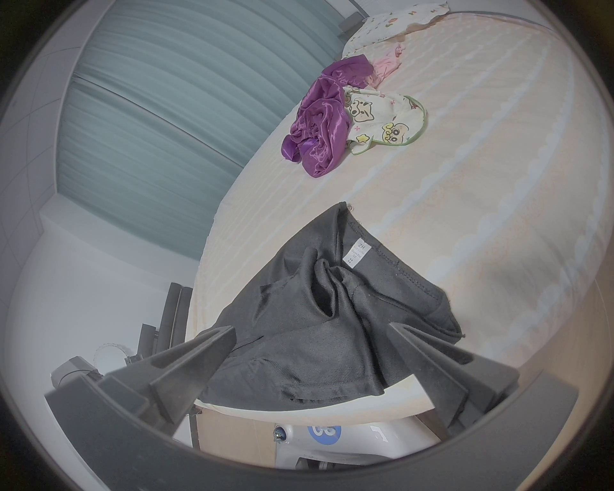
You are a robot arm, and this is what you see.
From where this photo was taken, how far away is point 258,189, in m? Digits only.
0.582

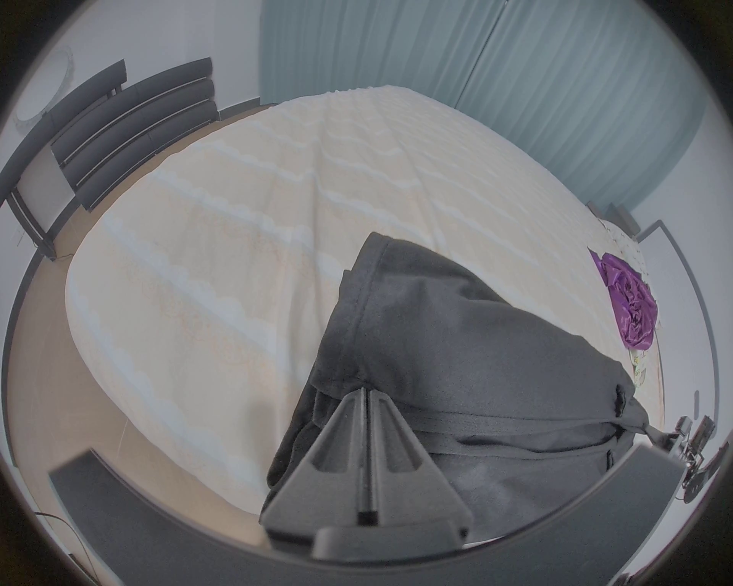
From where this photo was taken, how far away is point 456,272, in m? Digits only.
0.146

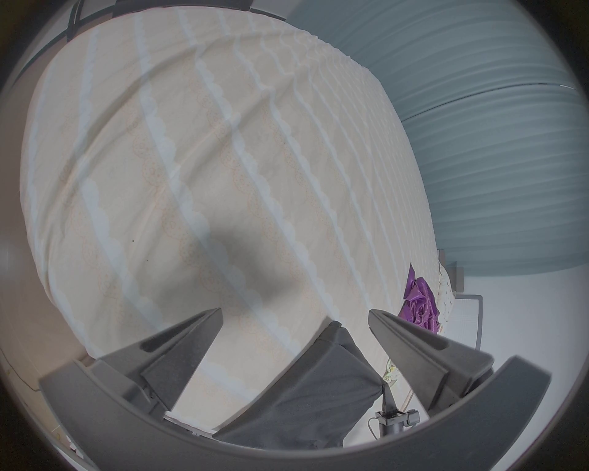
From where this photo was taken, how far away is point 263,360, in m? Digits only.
0.145

